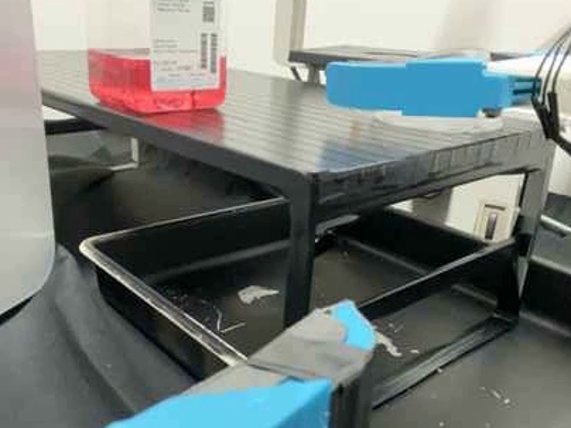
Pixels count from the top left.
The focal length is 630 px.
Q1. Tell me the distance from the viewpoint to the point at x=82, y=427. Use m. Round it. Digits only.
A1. 0.33

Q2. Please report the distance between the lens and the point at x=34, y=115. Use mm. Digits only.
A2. 423

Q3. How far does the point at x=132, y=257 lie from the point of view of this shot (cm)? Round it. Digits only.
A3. 50

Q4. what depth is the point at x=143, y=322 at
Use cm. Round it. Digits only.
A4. 42

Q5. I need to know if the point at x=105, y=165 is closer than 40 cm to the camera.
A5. no

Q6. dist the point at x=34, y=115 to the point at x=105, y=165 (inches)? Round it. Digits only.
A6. 16

